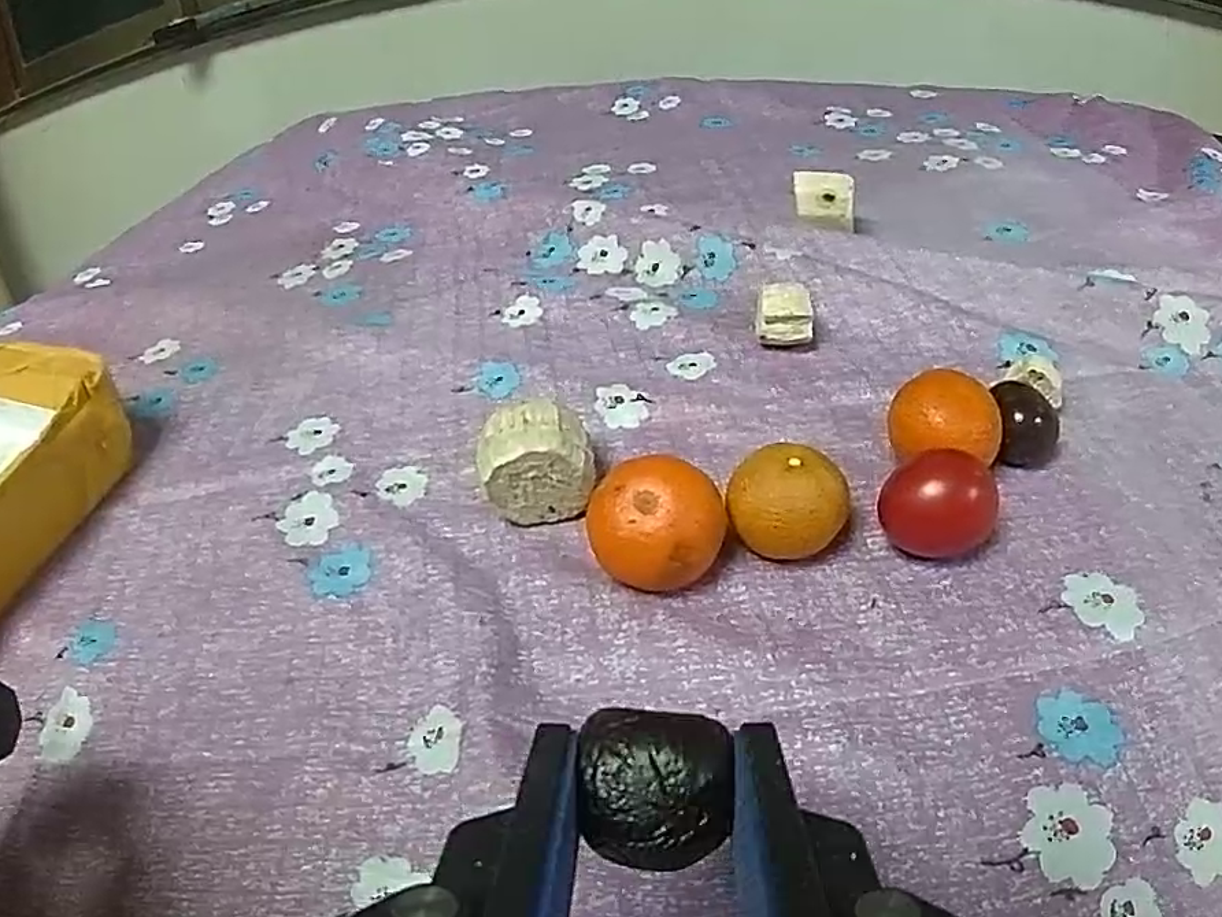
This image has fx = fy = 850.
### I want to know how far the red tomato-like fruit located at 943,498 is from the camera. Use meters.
0.199 m

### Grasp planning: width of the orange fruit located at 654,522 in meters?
0.034 m

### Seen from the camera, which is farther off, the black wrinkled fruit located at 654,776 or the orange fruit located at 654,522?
the orange fruit

